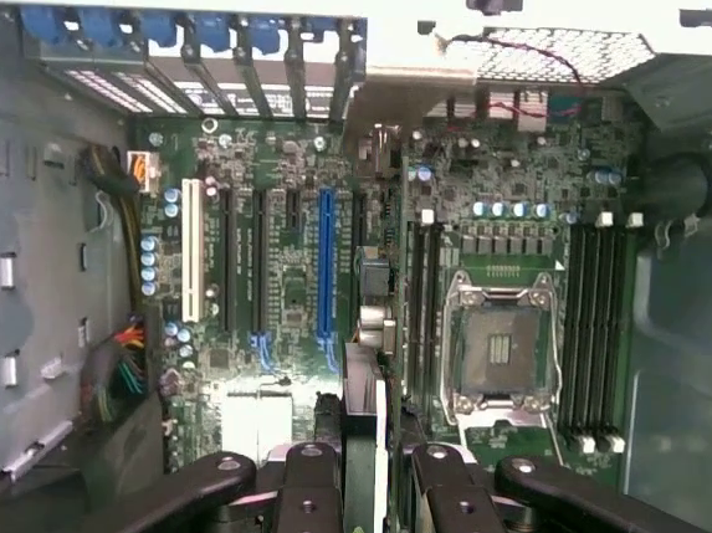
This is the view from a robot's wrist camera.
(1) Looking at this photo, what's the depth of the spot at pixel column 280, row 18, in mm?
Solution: Roughly 180 mm.
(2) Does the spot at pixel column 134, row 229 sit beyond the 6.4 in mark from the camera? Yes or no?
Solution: Yes.
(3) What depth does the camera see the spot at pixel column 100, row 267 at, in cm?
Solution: About 26.2 cm from the camera.
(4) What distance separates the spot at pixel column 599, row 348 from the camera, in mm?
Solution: That's 328 mm.
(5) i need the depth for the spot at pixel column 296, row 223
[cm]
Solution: 29.8 cm.
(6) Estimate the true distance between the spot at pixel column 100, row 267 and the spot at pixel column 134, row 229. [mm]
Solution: ~39 mm
